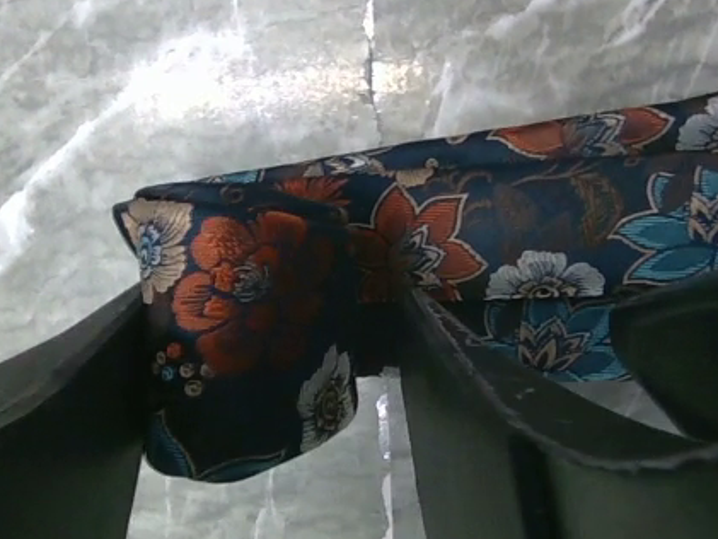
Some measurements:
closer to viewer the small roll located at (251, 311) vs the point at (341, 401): small roll located at (251, 311)
